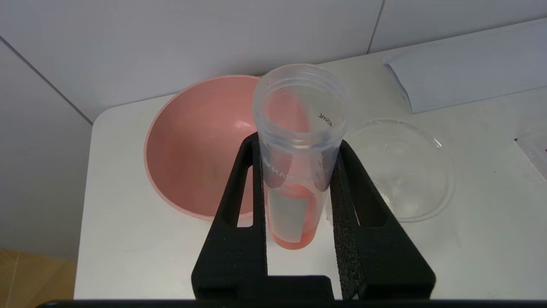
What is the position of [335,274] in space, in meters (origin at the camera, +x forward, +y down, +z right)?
(0.256, 0.114, 0.061)

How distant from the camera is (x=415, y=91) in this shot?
0.353 m

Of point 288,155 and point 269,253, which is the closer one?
point 288,155

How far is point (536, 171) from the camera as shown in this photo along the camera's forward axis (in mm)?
294

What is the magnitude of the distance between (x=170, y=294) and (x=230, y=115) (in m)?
0.189

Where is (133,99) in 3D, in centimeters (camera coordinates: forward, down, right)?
(36.2, -6.9, -18.0)

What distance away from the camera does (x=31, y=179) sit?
0.449m

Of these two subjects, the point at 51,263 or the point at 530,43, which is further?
the point at 51,263

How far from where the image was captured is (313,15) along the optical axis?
1.053ft

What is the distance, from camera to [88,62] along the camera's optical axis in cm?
29.9

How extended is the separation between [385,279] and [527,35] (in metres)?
0.514

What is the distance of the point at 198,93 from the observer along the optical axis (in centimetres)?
28.3

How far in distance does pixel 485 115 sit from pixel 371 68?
14.9cm

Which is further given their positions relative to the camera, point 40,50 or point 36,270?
point 36,270

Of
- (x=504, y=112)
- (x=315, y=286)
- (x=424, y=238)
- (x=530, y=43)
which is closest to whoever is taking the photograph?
(x=315, y=286)

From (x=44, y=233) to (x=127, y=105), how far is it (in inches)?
19.72

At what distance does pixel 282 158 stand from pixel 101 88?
1.063 ft

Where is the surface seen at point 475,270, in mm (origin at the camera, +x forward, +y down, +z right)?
(252, 109, 189)

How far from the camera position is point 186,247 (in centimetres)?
27.5

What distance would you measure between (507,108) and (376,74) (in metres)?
0.161

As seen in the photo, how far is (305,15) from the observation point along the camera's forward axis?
12.55 inches

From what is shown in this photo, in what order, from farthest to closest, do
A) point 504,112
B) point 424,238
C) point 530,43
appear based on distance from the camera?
point 530,43, point 504,112, point 424,238

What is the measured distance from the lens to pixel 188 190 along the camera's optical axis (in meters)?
0.274
